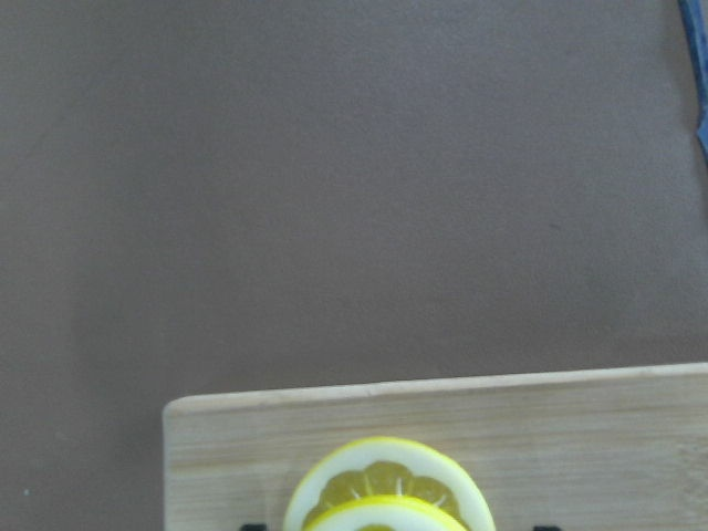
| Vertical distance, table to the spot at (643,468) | 17 millimeters |
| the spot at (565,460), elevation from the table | 17 millimeters |
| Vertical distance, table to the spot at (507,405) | 16 millimeters |
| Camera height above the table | 177 millimeters |
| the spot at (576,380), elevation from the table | 16 millimeters |
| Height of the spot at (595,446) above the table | 17 millimeters |
